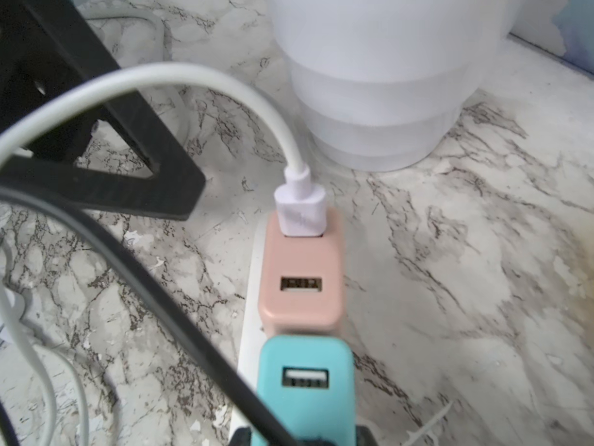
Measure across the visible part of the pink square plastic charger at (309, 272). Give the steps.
Real size ≈ 2.5 cm
Edge pixels: (262, 272), (344, 272)
Size in the image = 344 - 262 = 82 px
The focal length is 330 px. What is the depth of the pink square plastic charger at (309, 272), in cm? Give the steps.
Depth = focal length · real size / size in the image = 330 · 2.5 / 82 = 10.1 cm
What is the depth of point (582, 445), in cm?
12.9
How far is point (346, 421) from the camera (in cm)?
7.7
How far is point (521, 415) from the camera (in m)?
0.137
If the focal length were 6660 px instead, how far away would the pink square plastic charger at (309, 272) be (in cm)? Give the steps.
Depth = focal length · real size / size in the image = 6660 · 2.5 / 82 = 203.0 cm
